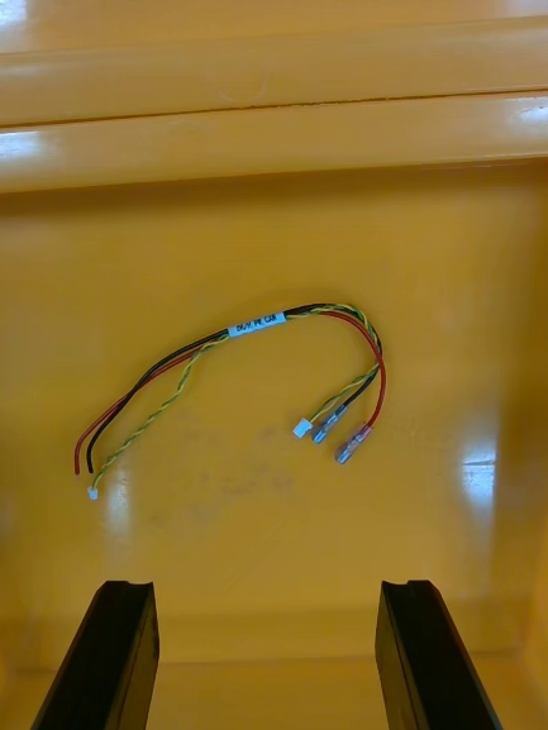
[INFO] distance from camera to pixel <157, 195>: 18.7 centimetres
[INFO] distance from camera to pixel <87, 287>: 20.1 centimetres
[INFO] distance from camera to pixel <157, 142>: 12.1 centimetres
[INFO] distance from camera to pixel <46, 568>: 26.2 centimetres
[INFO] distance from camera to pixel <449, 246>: 19.7 centimetres
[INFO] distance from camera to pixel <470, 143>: 12.3 centimetres
